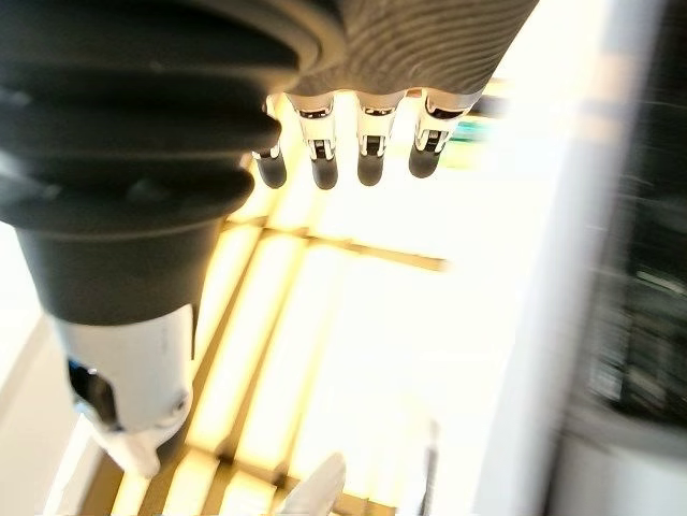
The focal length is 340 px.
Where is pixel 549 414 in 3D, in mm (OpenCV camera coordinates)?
(139, 88, 214)

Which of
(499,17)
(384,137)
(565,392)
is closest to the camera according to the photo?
(499,17)

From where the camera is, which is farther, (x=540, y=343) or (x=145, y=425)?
(x=540, y=343)

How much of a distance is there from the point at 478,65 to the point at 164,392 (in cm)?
11.0

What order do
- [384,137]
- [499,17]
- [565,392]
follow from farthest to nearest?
[565,392] → [384,137] → [499,17]

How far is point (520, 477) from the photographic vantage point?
0.204m

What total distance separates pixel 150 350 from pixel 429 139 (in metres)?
0.139

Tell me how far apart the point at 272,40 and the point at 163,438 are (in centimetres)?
9.4

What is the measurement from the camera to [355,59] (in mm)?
76

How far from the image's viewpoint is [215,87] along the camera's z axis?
0.051 metres

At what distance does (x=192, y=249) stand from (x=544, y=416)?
0.780 feet

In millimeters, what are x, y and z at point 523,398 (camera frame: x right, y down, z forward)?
(125, 79, 218)

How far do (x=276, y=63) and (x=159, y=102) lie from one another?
19mm

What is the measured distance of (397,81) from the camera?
0.084m

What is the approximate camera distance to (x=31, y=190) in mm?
49

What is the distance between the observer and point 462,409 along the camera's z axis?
0.242m

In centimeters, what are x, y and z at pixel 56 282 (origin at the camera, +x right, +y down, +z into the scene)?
(-4.8, 0.1, 6.0)

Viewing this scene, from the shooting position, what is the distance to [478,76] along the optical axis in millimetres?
88

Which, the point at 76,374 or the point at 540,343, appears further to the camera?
the point at 540,343

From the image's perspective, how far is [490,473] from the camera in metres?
0.208

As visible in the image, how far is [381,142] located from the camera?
6.60 inches

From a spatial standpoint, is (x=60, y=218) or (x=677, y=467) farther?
(x=677, y=467)
